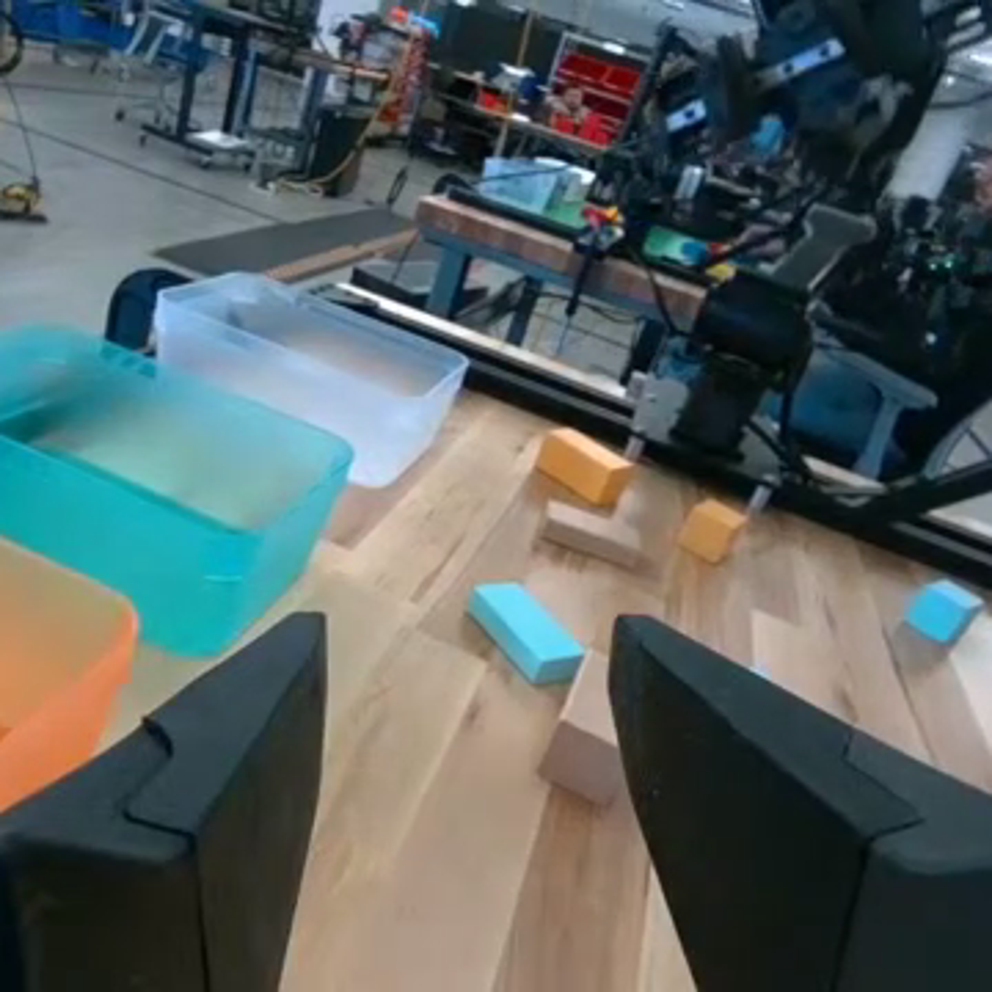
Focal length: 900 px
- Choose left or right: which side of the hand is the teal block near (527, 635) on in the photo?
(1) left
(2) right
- (2)
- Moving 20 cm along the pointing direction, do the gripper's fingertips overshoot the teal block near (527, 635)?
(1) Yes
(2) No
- (2)
